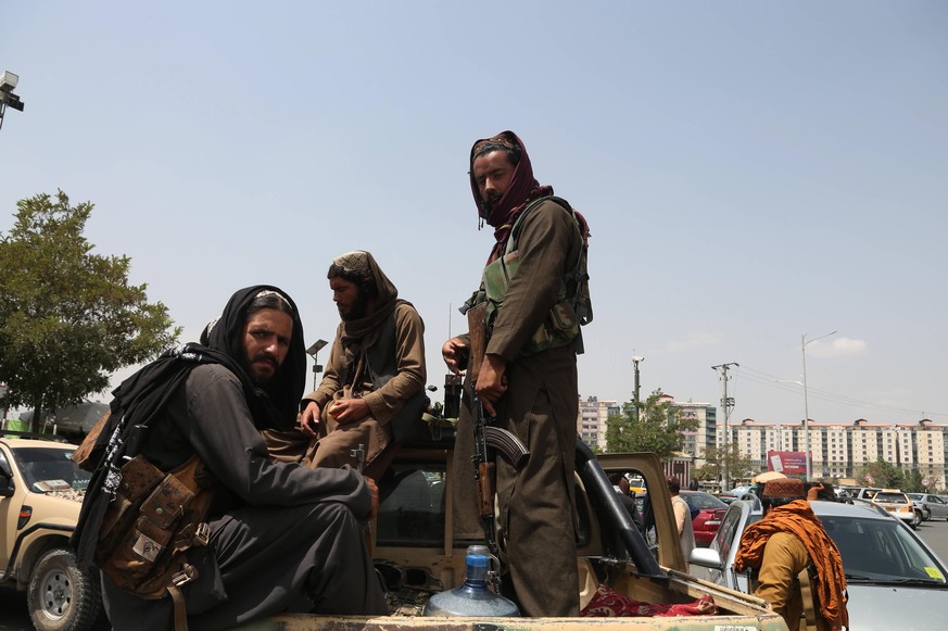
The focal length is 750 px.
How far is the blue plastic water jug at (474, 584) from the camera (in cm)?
225.8
